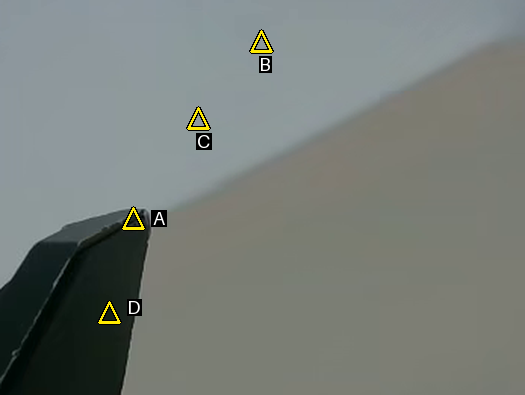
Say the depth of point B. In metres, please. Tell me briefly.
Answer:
Close to 0.593 m.
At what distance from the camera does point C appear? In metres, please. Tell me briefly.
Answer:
It's roughly 0.612 m from the lens.
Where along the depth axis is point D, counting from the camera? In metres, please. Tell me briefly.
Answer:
Close to 0.085 m.
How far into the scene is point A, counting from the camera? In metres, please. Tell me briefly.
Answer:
Maybe 0.100 m.
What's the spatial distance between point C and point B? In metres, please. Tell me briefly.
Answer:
Roughly 0.101 m.
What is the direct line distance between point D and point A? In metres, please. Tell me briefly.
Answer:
I'd say 0.020 m.
